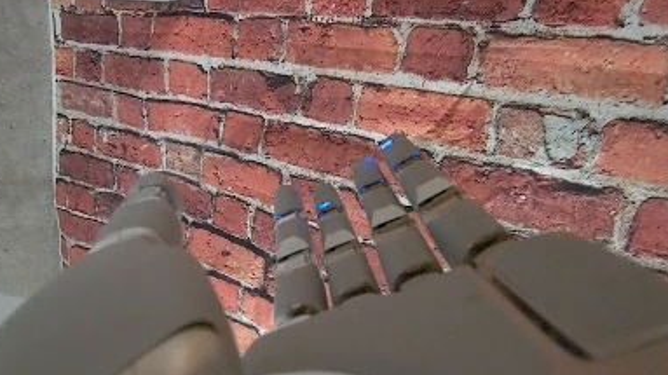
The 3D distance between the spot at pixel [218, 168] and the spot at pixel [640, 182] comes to 58.7 centimetres.
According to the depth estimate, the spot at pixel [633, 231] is 45.5 centimetres from the camera.
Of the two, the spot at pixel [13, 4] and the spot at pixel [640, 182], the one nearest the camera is the spot at pixel [640, 182].
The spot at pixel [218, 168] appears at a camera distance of 69.1 centimetres.
